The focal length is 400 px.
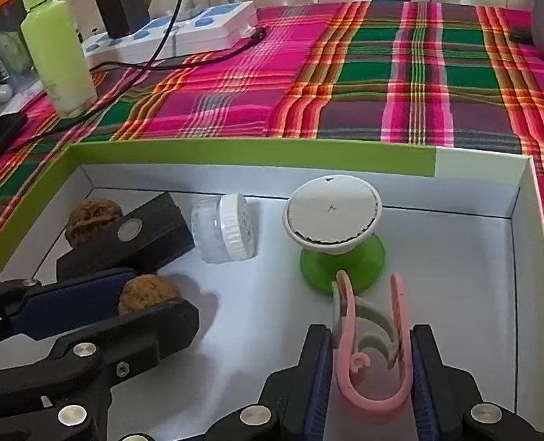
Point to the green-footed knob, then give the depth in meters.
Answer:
(333, 217), 0.132 meters

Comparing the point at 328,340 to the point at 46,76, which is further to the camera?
the point at 46,76

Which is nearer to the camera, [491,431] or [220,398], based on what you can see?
[491,431]

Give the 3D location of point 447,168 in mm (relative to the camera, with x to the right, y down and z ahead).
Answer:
(66, -21, 144)

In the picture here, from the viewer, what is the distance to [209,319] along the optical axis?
155 millimetres

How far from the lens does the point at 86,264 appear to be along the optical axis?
162 mm

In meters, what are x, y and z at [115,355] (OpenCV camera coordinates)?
(-0.047, 0.038, 0.107)

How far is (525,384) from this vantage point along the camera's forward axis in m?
0.098

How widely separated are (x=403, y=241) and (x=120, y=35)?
40.8 centimetres

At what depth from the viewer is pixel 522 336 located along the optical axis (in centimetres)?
11.0

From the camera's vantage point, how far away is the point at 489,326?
0.121 meters

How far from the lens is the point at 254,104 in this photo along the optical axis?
25.6 cm

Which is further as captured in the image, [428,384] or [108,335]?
[108,335]

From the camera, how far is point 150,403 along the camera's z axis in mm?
137

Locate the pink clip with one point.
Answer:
(372, 361)

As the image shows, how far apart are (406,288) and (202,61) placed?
0.279m

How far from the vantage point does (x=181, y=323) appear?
13.2 centimetres

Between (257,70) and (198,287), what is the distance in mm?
196

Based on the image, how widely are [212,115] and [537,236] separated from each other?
0.211m
